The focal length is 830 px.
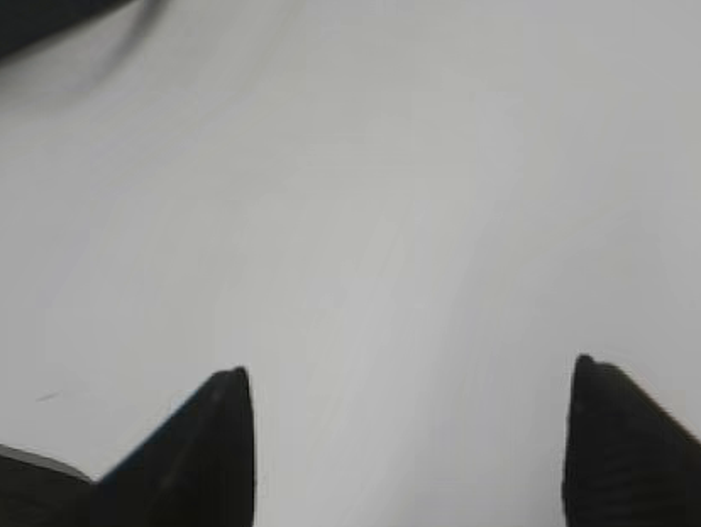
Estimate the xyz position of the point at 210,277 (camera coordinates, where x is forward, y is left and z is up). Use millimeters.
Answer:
(405, 67, -6)

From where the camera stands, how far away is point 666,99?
0.464m

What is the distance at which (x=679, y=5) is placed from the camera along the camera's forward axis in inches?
19.95

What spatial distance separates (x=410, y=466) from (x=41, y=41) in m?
0.314

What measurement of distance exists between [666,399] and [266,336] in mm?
183

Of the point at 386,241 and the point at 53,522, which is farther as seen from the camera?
the point at 386,241

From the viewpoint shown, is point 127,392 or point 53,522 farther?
point 127,392

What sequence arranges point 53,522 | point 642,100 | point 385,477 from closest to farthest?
1. point 53,522
2. point 385,477
3. point 642,100

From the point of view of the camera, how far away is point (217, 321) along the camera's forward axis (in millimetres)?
392

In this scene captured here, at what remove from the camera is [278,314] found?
0.393 metres

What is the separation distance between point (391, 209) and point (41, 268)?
0.170 metres

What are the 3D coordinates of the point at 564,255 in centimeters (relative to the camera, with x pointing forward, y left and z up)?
(40.7, -10.7, 0.4)

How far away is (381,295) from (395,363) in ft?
0.119

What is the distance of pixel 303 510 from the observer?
343mm

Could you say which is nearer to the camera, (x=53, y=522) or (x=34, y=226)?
(x=53, y=522)

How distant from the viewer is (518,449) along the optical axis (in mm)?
354

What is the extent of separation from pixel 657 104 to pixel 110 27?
1.050ft

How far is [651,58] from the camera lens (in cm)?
48.2

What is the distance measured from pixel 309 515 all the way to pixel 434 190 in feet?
0.582

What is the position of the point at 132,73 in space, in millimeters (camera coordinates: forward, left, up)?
(480, 122, 107)

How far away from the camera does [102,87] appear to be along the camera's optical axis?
475mm

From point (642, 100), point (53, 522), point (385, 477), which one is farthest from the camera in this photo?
point (642, 100)

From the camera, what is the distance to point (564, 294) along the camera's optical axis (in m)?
0.395
